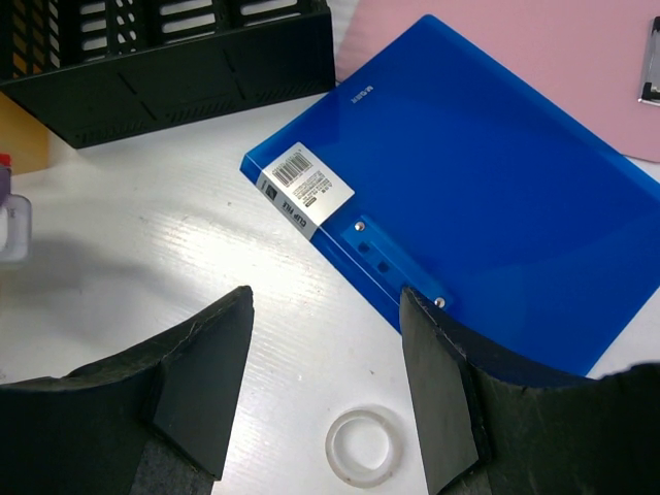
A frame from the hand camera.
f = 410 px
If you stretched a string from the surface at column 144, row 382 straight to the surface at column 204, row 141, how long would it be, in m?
Roughly 0.336 m.
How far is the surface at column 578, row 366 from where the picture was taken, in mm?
Depth: 300 mm.
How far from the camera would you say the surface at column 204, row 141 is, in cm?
About 37.1 cm from the camera.
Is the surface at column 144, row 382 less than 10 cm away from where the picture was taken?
yes
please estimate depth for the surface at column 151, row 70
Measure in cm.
Approximately 31.0 cm.
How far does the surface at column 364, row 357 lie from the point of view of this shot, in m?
0.311 m or so.
